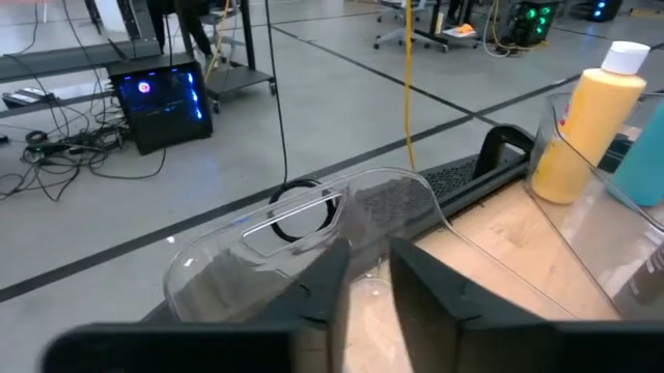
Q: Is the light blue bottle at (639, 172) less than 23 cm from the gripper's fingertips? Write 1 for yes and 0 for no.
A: 0
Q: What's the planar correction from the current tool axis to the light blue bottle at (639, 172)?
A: 31.9 cm to the right; 5.0 cm down
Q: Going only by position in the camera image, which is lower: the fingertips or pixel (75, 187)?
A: the fingertips
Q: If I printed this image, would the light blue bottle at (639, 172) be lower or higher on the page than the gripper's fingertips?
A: higher
